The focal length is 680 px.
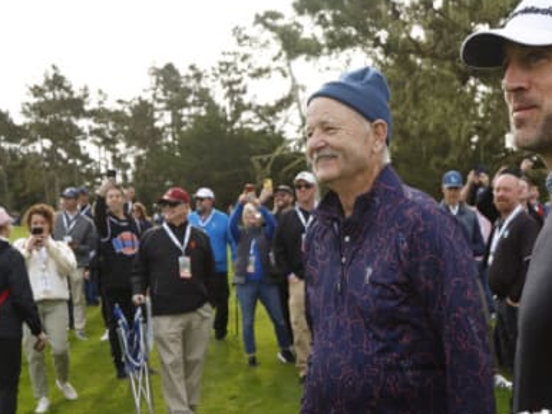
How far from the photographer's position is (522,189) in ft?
21.6

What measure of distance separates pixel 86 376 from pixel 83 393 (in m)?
0.90

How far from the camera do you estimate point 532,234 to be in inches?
240

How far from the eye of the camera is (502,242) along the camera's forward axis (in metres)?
6.33

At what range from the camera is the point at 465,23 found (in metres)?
19.7

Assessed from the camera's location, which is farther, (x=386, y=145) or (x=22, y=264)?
(x=22, y=264)

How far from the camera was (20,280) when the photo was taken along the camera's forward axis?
6.64 m

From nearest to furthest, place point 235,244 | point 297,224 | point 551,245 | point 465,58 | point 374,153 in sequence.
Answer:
point 551,245 → point 465,58 → point 374,153 → point 297,224 → point 235,244

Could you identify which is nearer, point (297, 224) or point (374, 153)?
point (374, 153)

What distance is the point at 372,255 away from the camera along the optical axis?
8.31 feet

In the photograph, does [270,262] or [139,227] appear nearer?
[270,262]

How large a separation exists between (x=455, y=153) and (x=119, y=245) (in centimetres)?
1563

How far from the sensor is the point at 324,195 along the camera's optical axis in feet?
9.88

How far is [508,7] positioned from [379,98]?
15601mm

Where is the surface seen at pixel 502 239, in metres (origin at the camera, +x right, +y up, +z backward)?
(2.15, -0.31, -6.35)

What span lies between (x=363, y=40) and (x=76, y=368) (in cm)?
1823

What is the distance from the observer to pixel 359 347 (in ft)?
8.12

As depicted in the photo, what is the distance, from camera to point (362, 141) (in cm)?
281

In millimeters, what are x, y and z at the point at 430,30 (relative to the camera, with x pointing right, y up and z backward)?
(4840, 5498, -21218)

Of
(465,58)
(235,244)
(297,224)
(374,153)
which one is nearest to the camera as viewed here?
(465,58)

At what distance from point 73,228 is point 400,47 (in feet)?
47.2

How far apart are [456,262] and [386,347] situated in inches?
15.7

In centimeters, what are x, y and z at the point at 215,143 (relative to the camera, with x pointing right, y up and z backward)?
(-450, 472, -5157)
